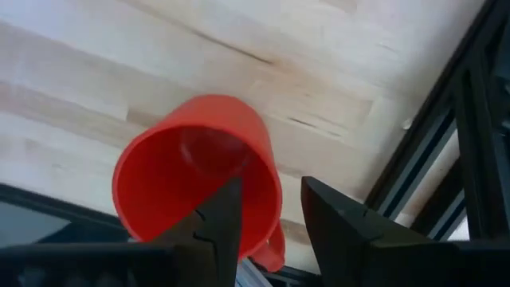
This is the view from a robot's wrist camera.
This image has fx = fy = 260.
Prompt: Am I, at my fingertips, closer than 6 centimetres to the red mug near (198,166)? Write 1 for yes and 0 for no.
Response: 0

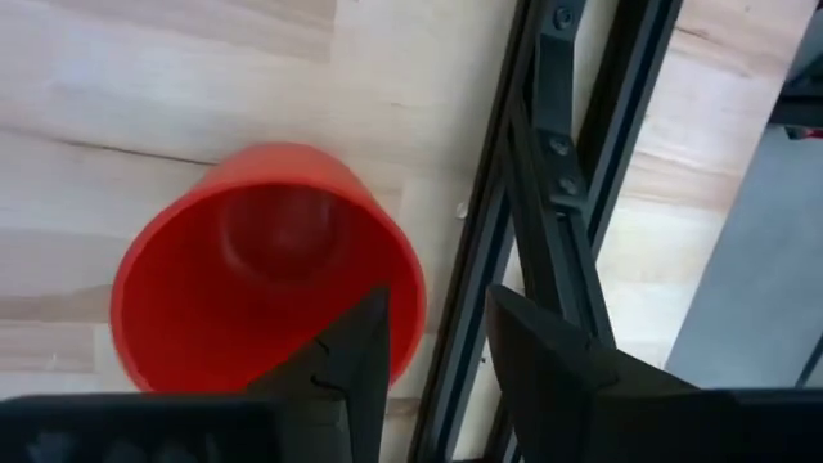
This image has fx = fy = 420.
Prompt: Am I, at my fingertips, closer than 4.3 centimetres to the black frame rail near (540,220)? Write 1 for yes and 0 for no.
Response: 0

